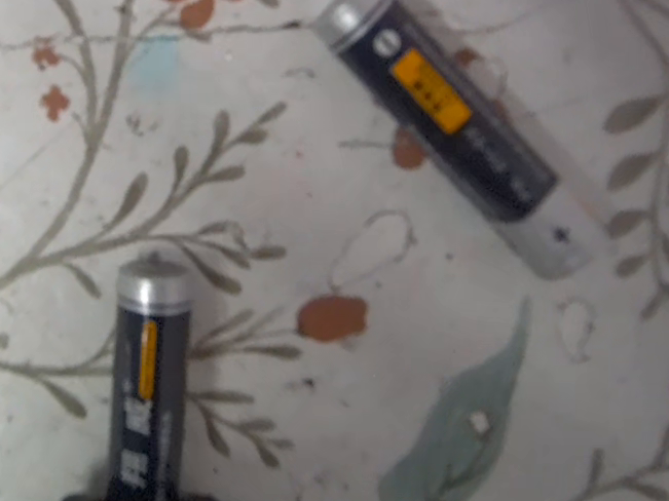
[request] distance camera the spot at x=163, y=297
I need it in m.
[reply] 0.085
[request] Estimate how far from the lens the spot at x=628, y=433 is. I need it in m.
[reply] 0.113
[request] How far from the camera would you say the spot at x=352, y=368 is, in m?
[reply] 0.102
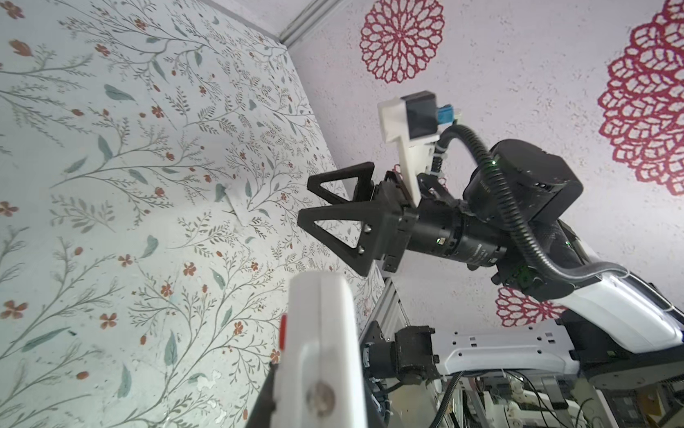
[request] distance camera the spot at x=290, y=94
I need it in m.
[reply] 0.704
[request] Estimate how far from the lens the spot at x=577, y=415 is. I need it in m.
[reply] 0.782
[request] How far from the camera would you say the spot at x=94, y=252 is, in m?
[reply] 0.238
